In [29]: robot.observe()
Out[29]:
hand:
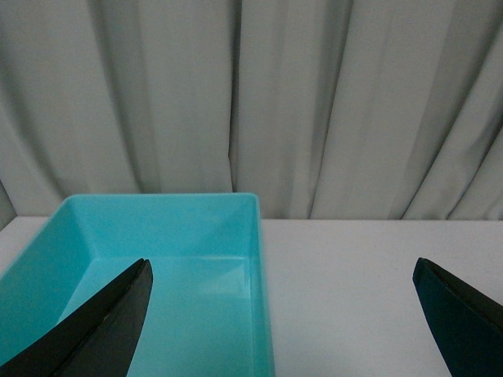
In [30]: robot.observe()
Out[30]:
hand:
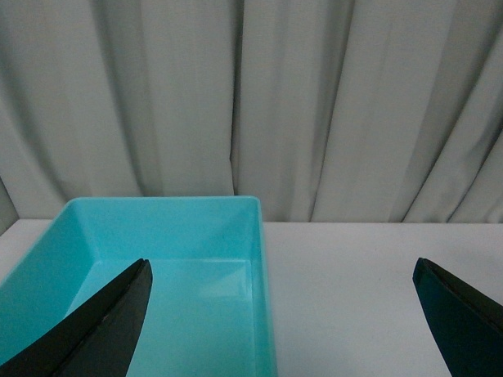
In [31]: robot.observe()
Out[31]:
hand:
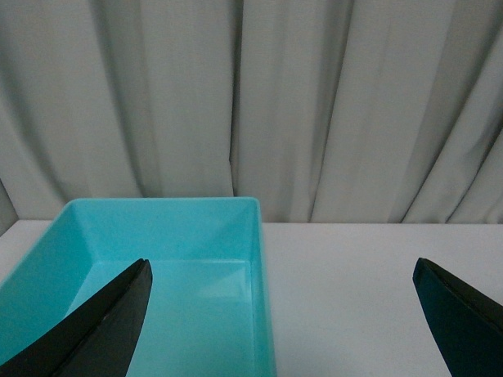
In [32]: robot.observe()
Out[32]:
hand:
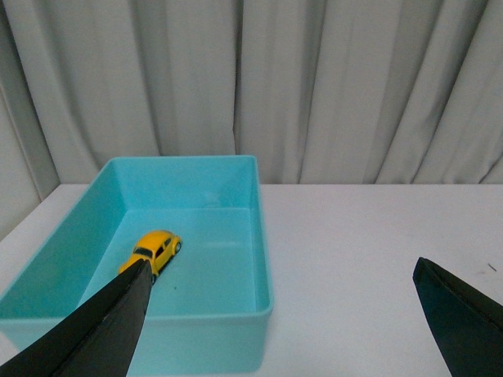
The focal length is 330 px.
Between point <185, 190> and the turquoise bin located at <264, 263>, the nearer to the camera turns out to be the turquoise bin located at <264, 263>.
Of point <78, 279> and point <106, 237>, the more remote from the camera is point <106, 237>.
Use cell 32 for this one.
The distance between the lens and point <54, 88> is five hundred thirty-six millimetres.
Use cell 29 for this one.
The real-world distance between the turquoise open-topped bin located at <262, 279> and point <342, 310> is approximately one hundred sixty-one millimetres.
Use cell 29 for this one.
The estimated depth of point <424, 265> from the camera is ninety-seven millimetres.
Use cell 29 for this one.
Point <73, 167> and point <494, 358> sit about five hundred twenty-three millimetres from each other.
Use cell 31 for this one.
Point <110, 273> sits four hundred thirty-three millimetres from the camera.
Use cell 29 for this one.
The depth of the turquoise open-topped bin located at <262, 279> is two hundred seventy-nine millimetres.
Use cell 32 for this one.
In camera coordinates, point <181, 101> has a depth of five hundred fifty-eight millimetres.
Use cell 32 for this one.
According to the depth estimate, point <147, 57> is five hundred thirty-nine millimetres from the camera.
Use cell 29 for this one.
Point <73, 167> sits four hundred eighty-two millimetres from the camera.
